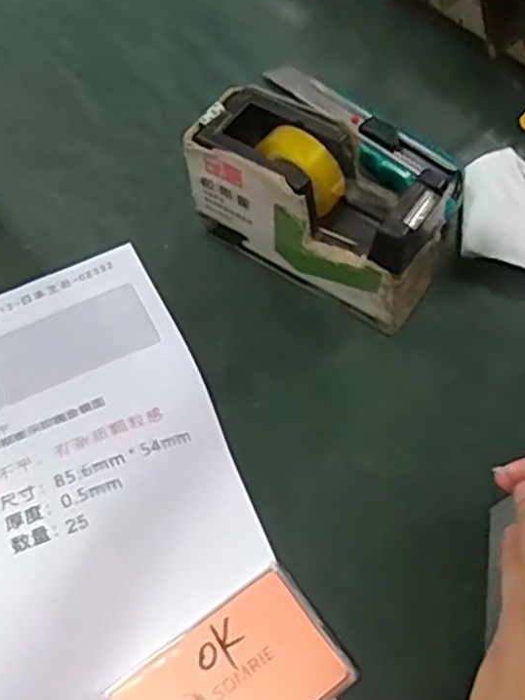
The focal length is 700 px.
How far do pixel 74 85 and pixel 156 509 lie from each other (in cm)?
31.7

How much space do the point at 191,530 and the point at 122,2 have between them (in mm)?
416

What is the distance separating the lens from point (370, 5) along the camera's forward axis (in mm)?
517

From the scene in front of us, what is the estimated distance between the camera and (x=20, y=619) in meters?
0.303

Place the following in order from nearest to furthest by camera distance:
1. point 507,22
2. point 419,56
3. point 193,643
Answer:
point 193,643 → point 507,22 → point 419,56

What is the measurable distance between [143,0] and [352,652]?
481mm

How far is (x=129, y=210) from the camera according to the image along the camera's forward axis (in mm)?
438

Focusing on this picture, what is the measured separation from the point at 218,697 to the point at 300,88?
1.228 feet

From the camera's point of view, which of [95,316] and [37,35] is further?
[37,35]

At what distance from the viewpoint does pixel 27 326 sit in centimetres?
39.8

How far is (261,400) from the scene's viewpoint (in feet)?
1.209

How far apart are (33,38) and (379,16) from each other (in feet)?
0.837

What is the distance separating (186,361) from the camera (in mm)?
371

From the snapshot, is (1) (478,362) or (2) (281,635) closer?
(2) (281,635)

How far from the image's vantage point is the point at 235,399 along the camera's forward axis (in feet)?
1.210

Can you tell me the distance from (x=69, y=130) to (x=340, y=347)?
0.241 m

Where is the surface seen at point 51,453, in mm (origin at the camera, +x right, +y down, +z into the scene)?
(-101, 50, 335)

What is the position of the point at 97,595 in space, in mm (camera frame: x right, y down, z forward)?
(-73, 109, 313)

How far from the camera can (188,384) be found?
36.4 cm

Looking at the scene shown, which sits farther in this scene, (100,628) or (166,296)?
(166,296)

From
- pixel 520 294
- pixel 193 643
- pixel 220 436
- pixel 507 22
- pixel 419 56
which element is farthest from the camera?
pixel 419 56

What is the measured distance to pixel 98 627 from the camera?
0.310 m

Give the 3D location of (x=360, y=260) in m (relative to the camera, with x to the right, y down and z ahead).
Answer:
(0.050, -0.046, 0.360)
